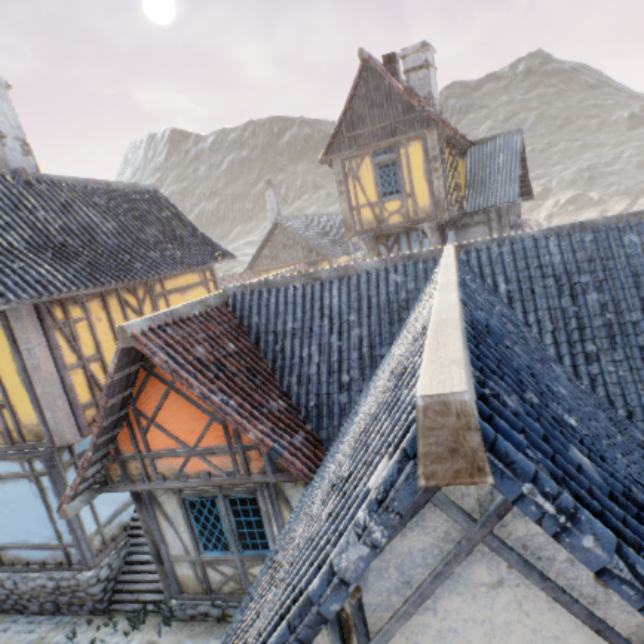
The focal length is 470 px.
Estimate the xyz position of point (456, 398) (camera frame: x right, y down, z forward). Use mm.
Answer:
(419, 240, 1444)

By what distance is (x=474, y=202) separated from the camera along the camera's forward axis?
831 inches

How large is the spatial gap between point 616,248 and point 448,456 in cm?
790

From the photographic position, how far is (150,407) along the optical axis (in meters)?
8.11

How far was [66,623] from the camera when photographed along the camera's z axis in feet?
33.5

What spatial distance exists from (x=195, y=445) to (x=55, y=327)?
4.32 meters

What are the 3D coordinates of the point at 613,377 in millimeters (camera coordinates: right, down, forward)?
(4332, 836, 6840)

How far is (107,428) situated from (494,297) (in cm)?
654

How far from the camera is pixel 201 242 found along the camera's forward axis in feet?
55.6

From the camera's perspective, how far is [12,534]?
422 inches

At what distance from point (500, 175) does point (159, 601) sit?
2017 centimetres

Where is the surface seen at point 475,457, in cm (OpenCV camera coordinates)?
(49, 44, 147)

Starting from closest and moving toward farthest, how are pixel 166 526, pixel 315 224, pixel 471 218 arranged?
pixel 166 526 → pixel 471 218 → pixel 315 224

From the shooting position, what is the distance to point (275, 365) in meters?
8.91

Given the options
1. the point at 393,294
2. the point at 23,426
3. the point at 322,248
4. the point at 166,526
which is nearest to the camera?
the point at 393,294

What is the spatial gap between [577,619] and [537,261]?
261 inches

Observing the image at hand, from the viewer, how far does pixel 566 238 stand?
26.6 ft

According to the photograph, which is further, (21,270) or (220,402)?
(21,270)

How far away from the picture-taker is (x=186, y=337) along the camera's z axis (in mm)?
7833

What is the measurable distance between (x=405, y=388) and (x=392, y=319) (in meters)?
6.12

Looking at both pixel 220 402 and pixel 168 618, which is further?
pixel 168 618

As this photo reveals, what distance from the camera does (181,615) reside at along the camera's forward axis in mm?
9489

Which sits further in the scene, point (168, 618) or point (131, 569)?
point (131, 569)
